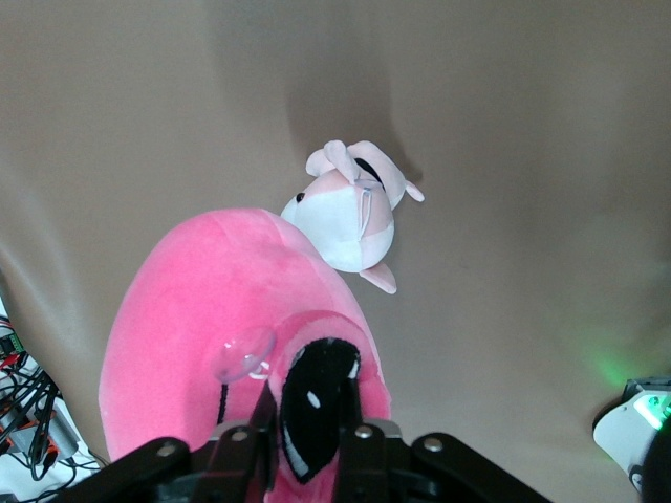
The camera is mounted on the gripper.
**Question:** Find the distance between the surface at (282, 419) and the pale pink-and-white puppy plush seen at (350, 215).
**Answer:** Looks like 265 millimeters.

**Question:** Any idea how far the surface at (583, 23) is from the surface at (101, 432)?
**Answer:** Approximately 935 millimeters.

**Question:** Tell me: the surface at (463, 19) or the pale pink-and-white puppy plush seen at (350, 215), which is nearer the camera?
**Answer:** That would be the pale pink-and-white puppy plush seen at (350, 215).

**Question:** If I drew a straight line from the surface at (463, 19) to the surface at (209, 190), how long would it be?
**Answer:** I'd say 359 millimeters.

